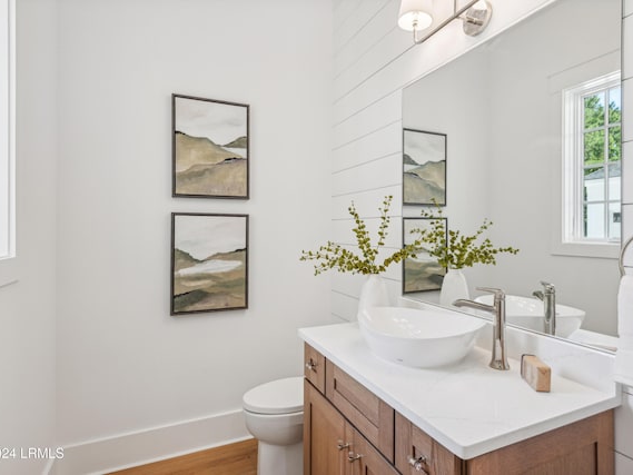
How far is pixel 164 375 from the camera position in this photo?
7.15 ft

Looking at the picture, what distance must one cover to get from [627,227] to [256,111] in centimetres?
196

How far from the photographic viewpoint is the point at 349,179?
2326 millimetres

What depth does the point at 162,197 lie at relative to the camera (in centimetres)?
215

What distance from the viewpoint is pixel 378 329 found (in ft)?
4.79

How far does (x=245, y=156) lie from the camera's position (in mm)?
2306

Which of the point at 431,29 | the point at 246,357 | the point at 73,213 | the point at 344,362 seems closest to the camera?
the point at 344,362

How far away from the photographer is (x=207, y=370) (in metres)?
2.26

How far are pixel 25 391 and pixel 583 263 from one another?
202cm

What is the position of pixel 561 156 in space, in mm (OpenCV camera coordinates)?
(765, -254, 1171)

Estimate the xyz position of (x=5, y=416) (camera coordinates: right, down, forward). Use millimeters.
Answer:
(-1019, 587, 1302)

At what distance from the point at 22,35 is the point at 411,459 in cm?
193

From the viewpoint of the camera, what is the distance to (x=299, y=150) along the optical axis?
2463 mm

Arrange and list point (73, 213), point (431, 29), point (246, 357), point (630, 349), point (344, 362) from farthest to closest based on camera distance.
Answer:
point (246, 357), point (73, 213), point (431, 29), point (344, 362), point (630, 349)

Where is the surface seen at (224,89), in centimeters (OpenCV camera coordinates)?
(-54, -87, 228)

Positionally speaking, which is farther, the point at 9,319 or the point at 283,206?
the point at 283,206

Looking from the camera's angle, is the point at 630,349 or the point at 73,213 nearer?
the point at 630,349

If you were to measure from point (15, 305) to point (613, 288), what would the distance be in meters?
1.92

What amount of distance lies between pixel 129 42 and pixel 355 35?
1242mm

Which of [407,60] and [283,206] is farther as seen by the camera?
[283,206]

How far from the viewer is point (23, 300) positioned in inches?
59.0

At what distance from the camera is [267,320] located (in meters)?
2.39

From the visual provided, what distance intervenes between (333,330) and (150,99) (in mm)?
1576
